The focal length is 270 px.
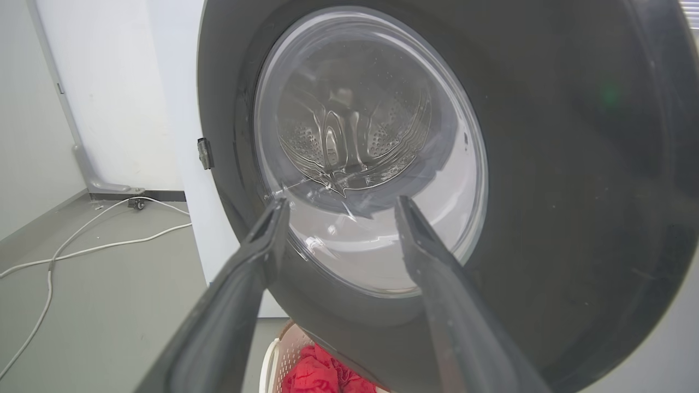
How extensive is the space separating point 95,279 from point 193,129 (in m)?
0.694

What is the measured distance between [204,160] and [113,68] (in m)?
0.818

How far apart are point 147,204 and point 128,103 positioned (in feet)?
1.368

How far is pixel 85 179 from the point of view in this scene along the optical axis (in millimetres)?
1043

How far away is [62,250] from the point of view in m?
0.846

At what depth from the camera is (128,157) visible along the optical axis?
1036mm

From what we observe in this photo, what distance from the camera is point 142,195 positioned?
110.0cm

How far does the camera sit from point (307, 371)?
0.439m

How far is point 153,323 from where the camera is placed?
0.645 meters

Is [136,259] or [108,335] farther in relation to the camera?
[136,259]

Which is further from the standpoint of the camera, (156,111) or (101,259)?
(156,111)

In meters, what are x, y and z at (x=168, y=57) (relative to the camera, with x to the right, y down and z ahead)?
(-0.254, -0.189, 0.376)

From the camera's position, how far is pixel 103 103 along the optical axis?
933mm

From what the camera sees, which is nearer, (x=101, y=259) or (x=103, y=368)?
(x=103, y=368)

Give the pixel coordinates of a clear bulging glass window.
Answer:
(366, 153)

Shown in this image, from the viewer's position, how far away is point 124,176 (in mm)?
1071

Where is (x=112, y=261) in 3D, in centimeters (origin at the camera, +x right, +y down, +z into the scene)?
(-73.6, 23.1, 82.5)

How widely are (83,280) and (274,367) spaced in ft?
2.352
